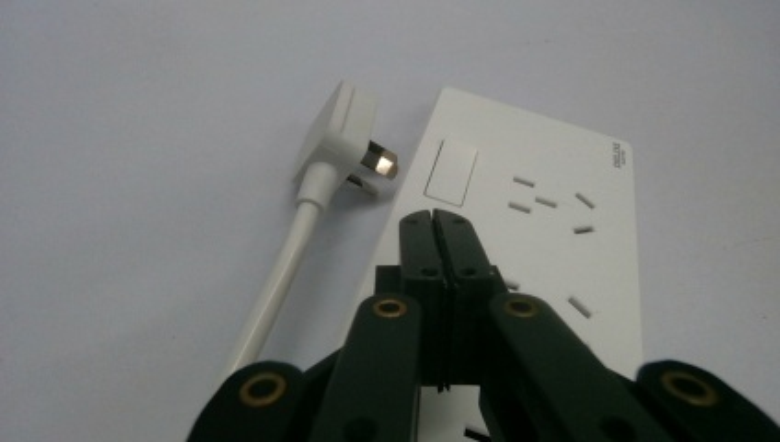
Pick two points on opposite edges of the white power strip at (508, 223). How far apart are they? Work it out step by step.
True span ≈ 8.4 cm
Edge pixels: (397, 191), (636, 260)
Span in the image = √((636 − 397)² + (260 − 191)²) = 249 px
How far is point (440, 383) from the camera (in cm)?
8.0
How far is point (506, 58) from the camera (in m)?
0.235
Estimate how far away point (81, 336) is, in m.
0.124
